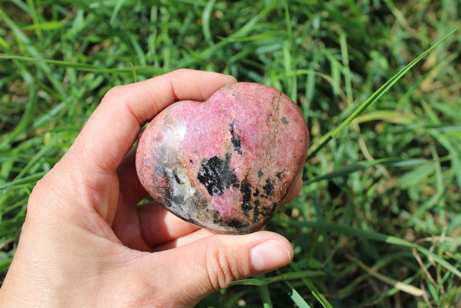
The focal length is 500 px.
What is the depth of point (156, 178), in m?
0.22
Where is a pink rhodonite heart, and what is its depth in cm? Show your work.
Pixel: (224, 157)
Edge pixels: (141, 182), (306, 132)
Span in pixels = sqrt((306 - 141)^2 + (182 - 132)^2) = 172 px
True span: about 7.3 cm
Depth = focal length * true span / span in pixels = 500 * 7.3 / 172 = 21.2 cm
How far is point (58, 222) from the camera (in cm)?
20.3
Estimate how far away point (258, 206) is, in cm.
21.1
